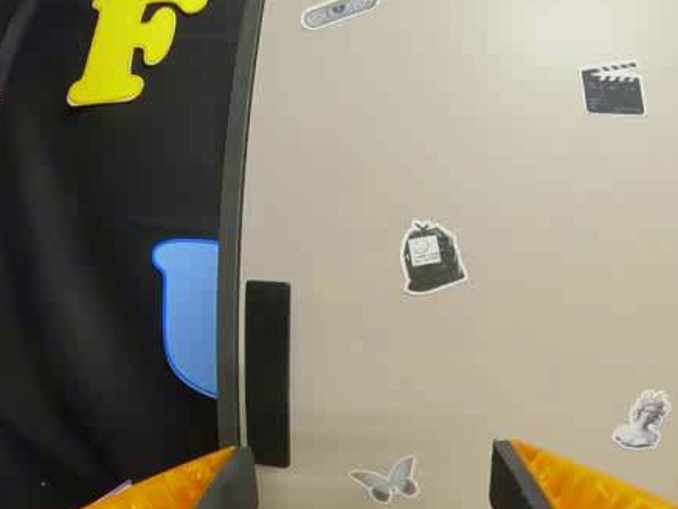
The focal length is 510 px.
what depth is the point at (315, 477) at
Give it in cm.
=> 34.1 cm
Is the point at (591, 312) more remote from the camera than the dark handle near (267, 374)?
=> no
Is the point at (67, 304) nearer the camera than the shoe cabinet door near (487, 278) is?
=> no
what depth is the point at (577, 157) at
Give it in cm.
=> 30.2 cm
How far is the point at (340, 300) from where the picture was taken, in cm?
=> 33.8 cm
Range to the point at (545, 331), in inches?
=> 12.0 in
